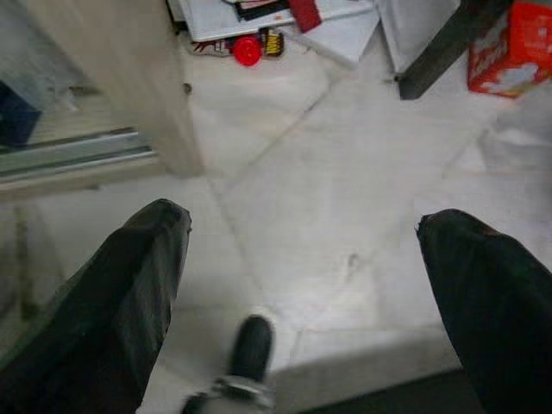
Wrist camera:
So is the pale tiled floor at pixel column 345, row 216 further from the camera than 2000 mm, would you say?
No.
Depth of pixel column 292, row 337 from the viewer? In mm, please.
645 mm.
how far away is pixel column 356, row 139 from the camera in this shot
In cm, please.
71.4 cm.
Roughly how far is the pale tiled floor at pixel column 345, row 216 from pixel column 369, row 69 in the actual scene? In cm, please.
31.4 cm.
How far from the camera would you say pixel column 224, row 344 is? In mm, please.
631 mm.
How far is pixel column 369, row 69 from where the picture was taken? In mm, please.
734 mm.
